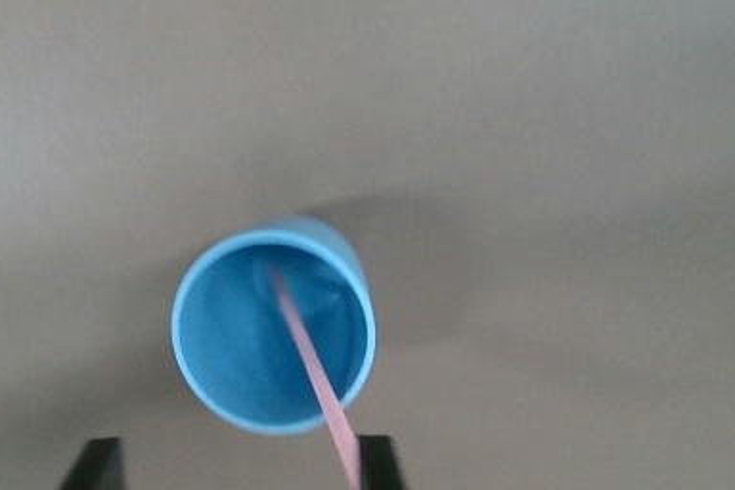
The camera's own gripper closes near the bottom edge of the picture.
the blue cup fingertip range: 6.5 inches
